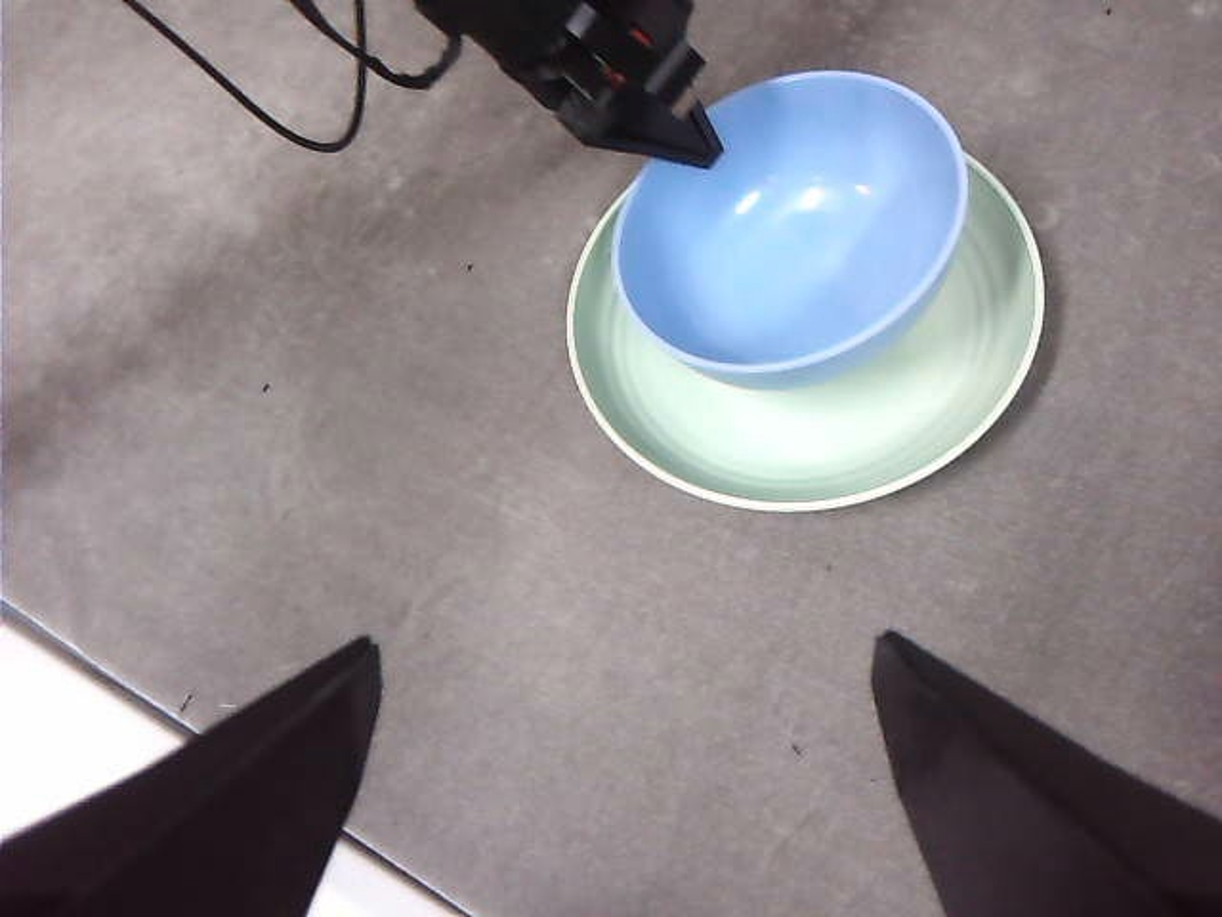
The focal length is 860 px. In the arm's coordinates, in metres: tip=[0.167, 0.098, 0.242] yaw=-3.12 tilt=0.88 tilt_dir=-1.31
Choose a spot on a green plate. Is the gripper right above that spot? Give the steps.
Green plate: pixel (841, 430)
Spot straight below the gripper: (788, 806)
Offset right in the picture ≈ 0.034 m
Offset up in the picture ≈ 0.144 m
Picture right, in the arm's axes = (cos(yaw), sin(yaw)) = (cos(-3.12), sin(-3.12)) = (-1.000, -0.022)
Picture up, in the arm's axes = (-sin(yaw), cos(yaw)) = (0.022, -1.000)
Move = offset right · picture right + offset up · picture up = 0.034 · (-1.000, -0.022) + 0.144 · (0.022, -1.000) = (-0.031, -0.145) m
Goal = tip + move = (0.167, 0.098) + (-0.031, -0.145) = (0.136, -0.047) m
Distance to move = √((-0.031)² + (-0.145)²) = 0.148 m
Lined up (within 0.02 m)? 0.148 ≥ 0.02, so no
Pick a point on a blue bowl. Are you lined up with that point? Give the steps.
Blue bowl: pixel (793, 218)
Spot straight below the gripper: (788, 806)
Offset right in the picture ≈ 0.024 m
Offset up in the picture ≈ 0.247 m
Picture right, in the arm's axes = (cos(yaw), sin(yaw)) = (cos(-3.12), sin(-3.12)) = (-1.000, -0.022)
Picture up, in the arm's axes = (-sin(yaw), cos(yaw)) = (0.022, -1.000)
Move = offset right · picture right + offset up · picture up = 0.024 · (-1.000, -0.022) + 0.247 · (0.022, -1.000) = (-0.019, -0.248) m
Goal = tip + move = (0.167, 0.098) + (-0.019, -0.248) = (0.148, -0.150) m
Distance to move = √((-0.019)² + (-0.248)²) = 0.249 m
Lined up (within 0.02 m)? 0.249 ≥ 0.02, so no
